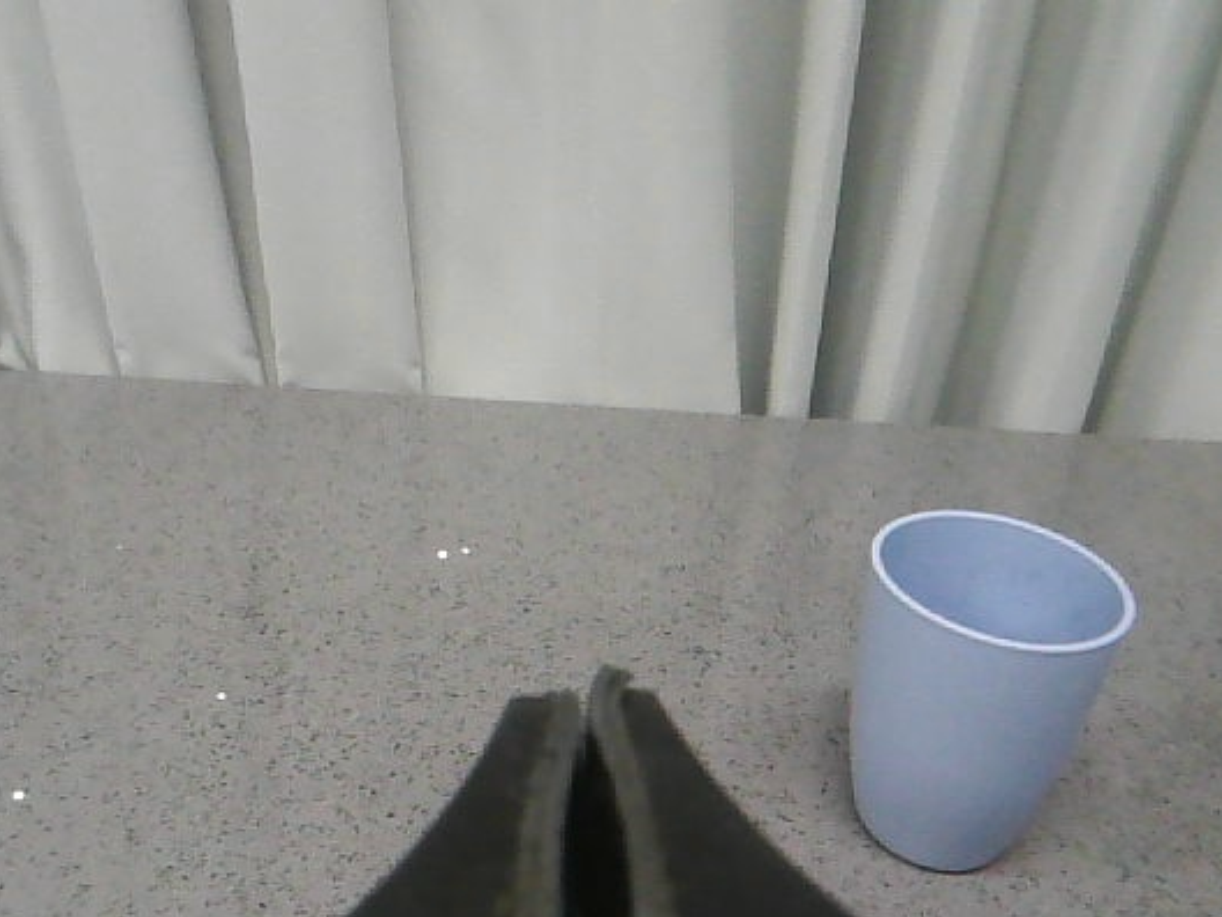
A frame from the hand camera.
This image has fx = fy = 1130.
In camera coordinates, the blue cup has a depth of 34.9 centimetres.
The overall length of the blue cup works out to 12.0 centimetres.
